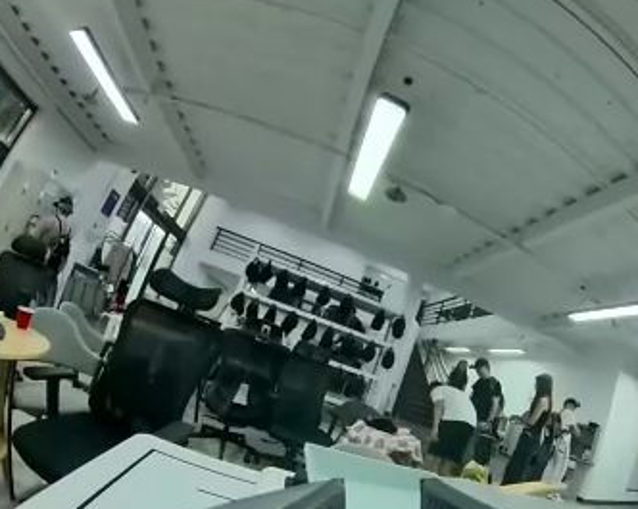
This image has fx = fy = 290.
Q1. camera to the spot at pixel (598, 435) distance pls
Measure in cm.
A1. Its depth is about 264.4 centimeters.

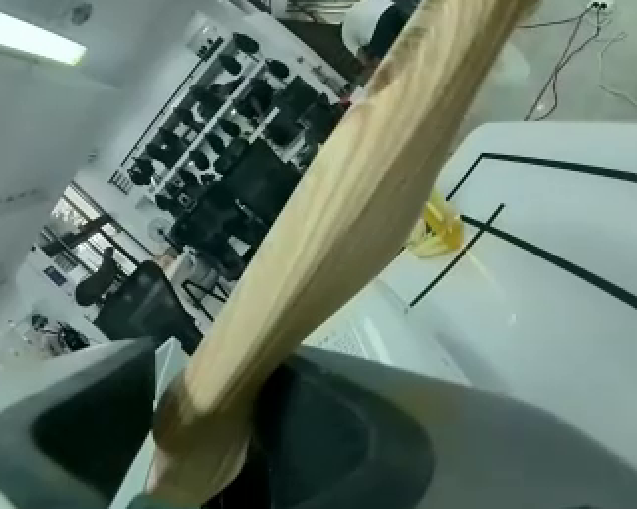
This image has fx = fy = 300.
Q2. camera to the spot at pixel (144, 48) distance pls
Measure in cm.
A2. Its depth is about 257.1 centimeters.

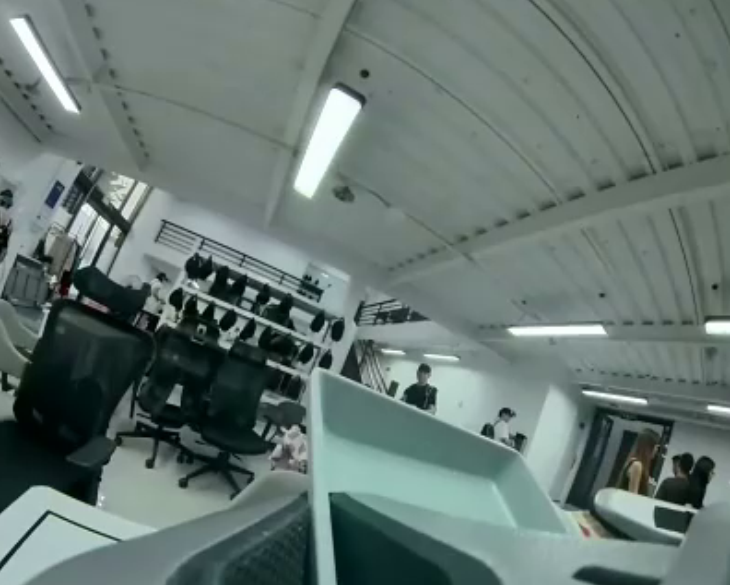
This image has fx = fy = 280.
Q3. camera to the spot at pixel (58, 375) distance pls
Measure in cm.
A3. Its depth is about 64.8 centimeters.

